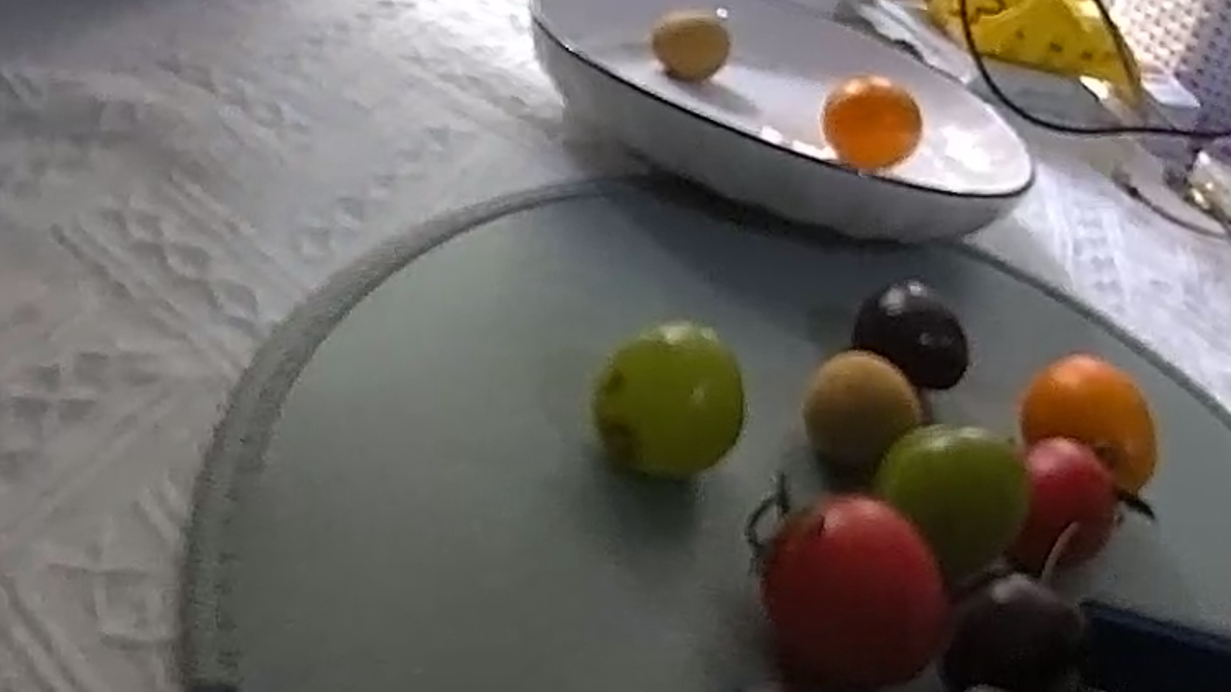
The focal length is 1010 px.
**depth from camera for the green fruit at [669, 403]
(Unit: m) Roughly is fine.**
0.18

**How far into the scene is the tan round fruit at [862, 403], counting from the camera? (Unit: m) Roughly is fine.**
0.19

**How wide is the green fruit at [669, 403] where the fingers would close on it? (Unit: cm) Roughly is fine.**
3

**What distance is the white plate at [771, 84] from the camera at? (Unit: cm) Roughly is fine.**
35

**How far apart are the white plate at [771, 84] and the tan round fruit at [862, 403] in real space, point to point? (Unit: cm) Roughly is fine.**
21

